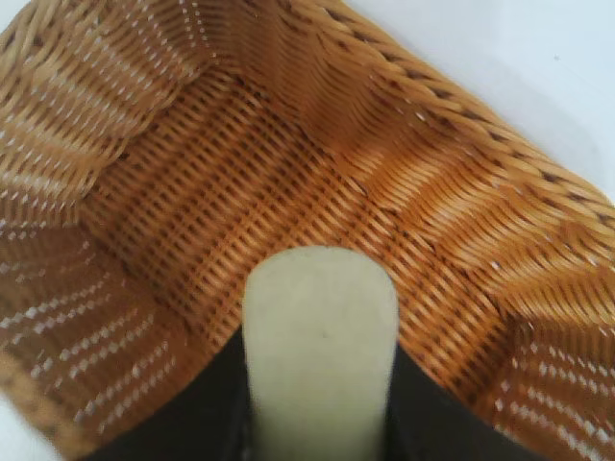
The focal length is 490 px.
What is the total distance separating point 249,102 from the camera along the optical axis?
0.869 feet

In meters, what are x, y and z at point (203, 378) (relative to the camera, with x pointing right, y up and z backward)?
(-0.019, -0.028, -0.086)

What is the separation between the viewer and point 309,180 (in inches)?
10.16

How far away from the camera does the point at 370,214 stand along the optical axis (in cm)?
25.5

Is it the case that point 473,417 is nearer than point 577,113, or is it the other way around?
point 473,417

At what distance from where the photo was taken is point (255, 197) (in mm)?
257

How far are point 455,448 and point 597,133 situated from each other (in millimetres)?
227

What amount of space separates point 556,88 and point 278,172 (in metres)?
0.15

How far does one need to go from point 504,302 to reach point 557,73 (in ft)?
0.39

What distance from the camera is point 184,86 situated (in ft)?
0.87

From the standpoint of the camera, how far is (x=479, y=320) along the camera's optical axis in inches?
9.79

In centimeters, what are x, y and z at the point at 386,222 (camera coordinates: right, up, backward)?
(3.9, -0.1, -25.4)

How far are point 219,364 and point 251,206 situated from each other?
0.17 metres

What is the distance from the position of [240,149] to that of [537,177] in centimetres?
14.4

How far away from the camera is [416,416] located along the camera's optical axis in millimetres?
84

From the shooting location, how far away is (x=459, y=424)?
0.08 metres

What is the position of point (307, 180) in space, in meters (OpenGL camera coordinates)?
(-0.001, 0.021, -0.258)

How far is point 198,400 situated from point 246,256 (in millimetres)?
173

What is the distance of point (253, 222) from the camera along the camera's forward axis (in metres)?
0.26

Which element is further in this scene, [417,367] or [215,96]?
[215,96]

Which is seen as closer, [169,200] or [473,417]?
[473,417]
